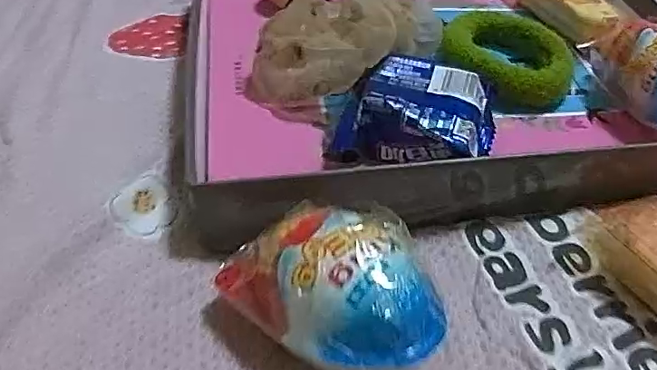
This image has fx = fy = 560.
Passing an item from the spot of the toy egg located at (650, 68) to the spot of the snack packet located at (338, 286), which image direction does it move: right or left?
left
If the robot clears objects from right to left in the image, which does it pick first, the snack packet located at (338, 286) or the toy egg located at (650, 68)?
the toy egg
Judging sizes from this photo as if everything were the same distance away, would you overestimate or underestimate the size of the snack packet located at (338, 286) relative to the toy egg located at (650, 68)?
overestimate
